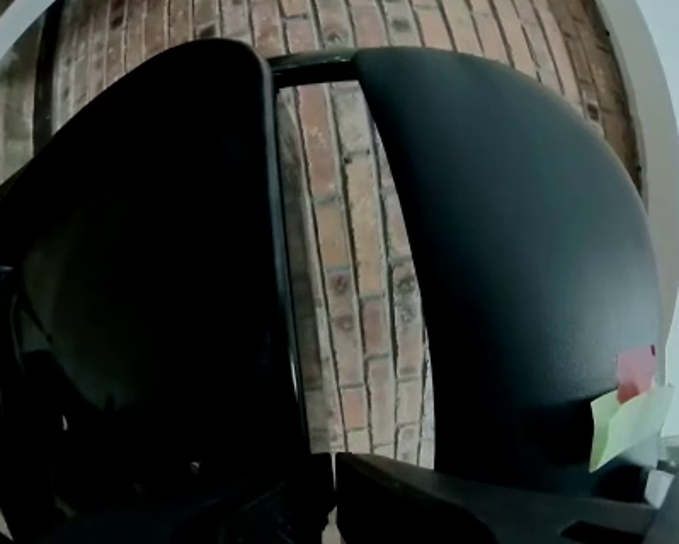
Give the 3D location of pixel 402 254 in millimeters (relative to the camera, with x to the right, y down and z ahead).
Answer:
(107, -32, 443)

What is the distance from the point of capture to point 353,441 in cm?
49.8

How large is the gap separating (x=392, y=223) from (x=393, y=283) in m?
0.10

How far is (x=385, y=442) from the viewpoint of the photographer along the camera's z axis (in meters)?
0.50

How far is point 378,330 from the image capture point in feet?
1.52

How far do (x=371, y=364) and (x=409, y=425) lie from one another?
18.5 cm

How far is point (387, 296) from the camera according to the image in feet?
1.49

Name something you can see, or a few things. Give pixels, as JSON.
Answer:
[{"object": "yellow-green tag", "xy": [628, 422]}]

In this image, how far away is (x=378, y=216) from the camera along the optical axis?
0.44 meters

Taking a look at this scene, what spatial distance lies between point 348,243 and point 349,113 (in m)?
0.22

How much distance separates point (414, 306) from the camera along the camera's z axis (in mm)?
456

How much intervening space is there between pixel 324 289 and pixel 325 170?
0.20 meters

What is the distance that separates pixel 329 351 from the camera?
468 millimetres

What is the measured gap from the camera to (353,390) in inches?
18.87

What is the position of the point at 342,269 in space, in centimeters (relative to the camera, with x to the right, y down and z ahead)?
(0.6, -0.5, 44.7)
